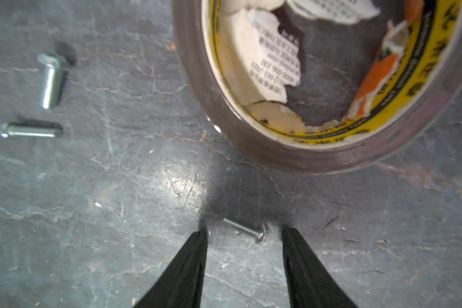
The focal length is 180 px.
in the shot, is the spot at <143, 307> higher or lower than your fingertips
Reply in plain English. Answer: In the shot, the spot at <143, 307> appears lower than the fingertips.
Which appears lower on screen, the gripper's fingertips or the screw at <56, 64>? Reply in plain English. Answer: In the camera image, the gripper's fingertips appear lower than the screw at <56, 64>.
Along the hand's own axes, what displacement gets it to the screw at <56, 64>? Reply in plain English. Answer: In the end effector's own frame, reaching the screw at <56, 64> takes a move of 80mm left, 82mm up and 17mm forward.
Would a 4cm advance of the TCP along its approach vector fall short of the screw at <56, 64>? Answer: No.
